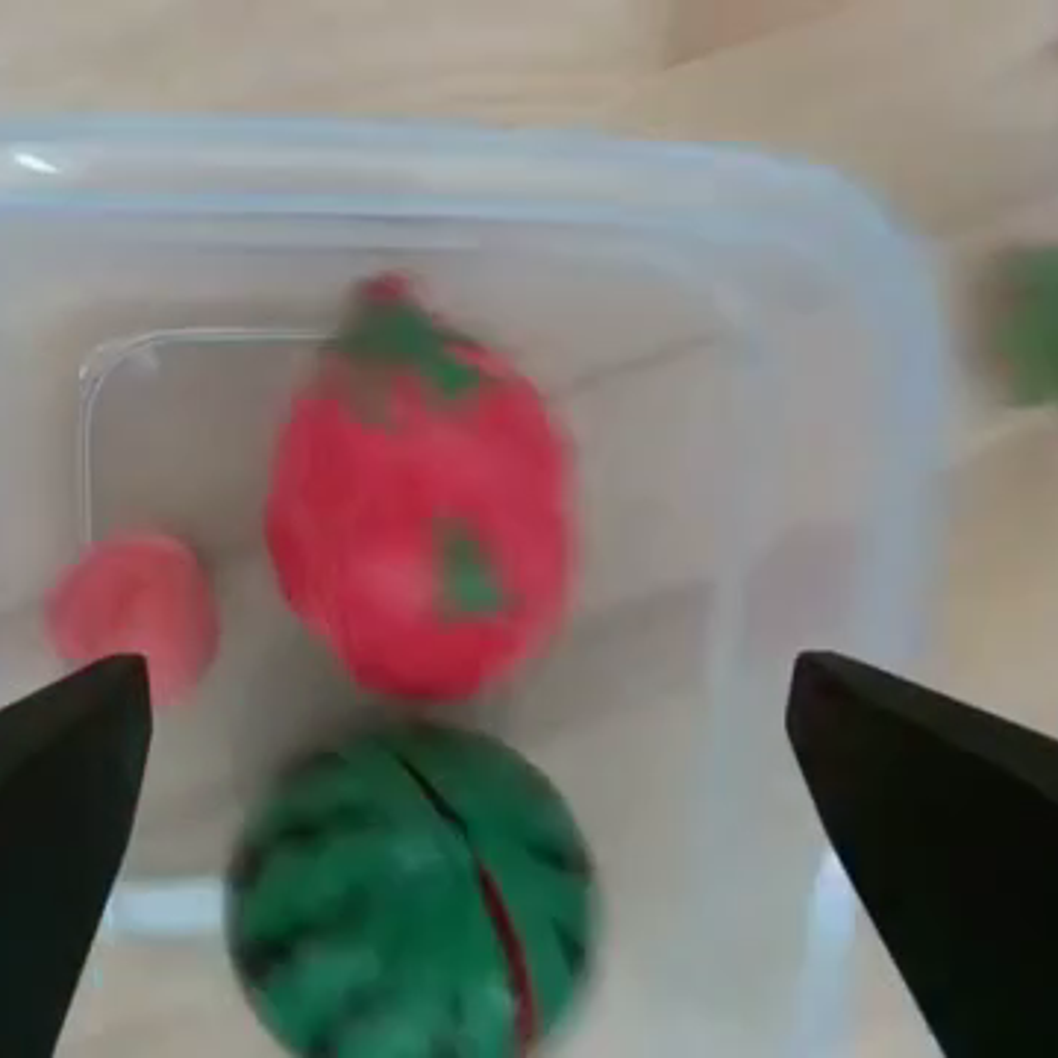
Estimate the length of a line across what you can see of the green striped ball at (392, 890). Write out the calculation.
Physical size ≈ 6.3 cm
Endpoints: (227, 890), (595, 890)
Size in pixels = 595 − 227 = 368 px
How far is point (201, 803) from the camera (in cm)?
19.4
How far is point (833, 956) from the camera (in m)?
0.238
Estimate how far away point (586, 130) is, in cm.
17.3
